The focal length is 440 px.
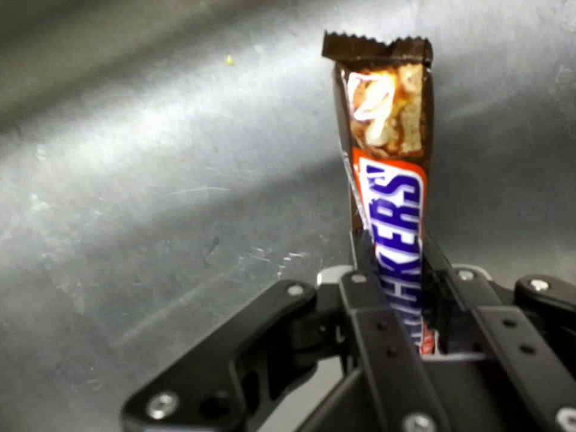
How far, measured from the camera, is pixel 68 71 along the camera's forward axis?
0.20m

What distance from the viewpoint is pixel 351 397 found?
0.267ft

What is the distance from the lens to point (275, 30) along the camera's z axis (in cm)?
18.2

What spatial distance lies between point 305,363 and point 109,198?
0.14m

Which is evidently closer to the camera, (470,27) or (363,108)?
(363,108)

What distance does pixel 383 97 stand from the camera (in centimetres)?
12.4

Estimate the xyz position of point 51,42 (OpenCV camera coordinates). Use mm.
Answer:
(-105, -77, 199)

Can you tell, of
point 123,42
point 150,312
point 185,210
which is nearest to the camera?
point 123,42

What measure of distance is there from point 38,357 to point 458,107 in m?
0.26

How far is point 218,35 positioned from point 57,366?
7.93 inches

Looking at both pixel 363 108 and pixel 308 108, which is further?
pixel 308 108

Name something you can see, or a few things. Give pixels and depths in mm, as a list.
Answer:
- snack bar (389, 204): 135 mm

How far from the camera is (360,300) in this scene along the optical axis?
4.42 inches

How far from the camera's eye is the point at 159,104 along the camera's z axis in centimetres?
20.1

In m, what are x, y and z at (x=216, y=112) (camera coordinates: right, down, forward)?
(-0.032, -0.046, 0.197)

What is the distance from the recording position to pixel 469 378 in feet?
0.28

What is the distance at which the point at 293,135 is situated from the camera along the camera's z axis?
0.640ft

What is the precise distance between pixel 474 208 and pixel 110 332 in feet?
0.65
